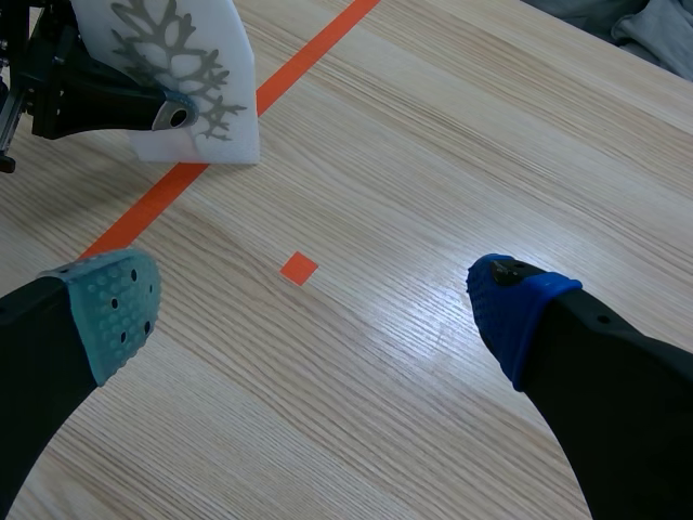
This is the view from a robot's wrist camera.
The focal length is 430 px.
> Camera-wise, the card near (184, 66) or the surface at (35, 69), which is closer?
That's the surface at (35, 69).
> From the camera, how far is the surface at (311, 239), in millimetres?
Depth: 316 mm.
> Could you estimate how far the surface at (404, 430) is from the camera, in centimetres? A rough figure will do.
27 cm or so.
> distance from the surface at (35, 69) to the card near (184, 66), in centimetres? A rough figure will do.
Approximately 7 cm.
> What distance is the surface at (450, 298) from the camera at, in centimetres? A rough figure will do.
31 cm or so.
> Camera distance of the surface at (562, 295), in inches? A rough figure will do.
Approximately 4 in.
